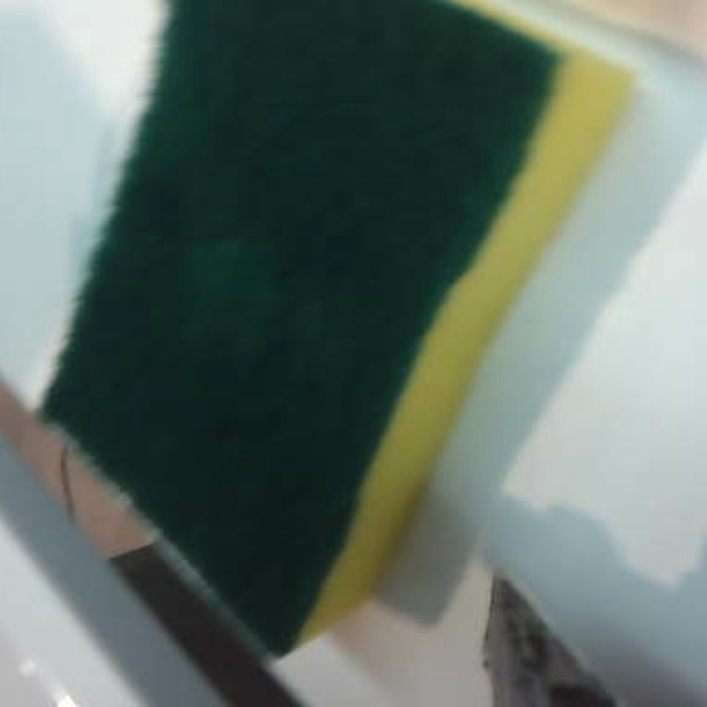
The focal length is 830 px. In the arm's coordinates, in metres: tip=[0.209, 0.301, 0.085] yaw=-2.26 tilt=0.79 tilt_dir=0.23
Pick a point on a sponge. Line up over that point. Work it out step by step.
Sponge: pixel (315, 341)
Where the gripper would land: (426, 485)
Error right in the picture ≈ -0.012 m
Error up in the picture ≈ 0.022 m
Picture right, in the arm's axes = (cos(yaw), sin(yaw)) = (cos(-2.26), sin(-2.26)) = (-0.636, -0.772)
Picture up, in the arm's axes = (-sin(yaw), cos(yaw)) = (0.772, -0.636)
Move = error right × picture right + error up × picture up = -0.012 × (-0.636, -0.772) + 0.022 × (0.772, -0.636) = (0.025, -0.005) m
New position = tip + move = (0.209, 0.301) + (0.025, -0.005) = (0.234, 0.296) m
Length of the move = √(0.025² + (-0.005)²) = 0.025 m
Lined up to begin with (within 0.02 m)? 0.025 ≥ 0.02, so no
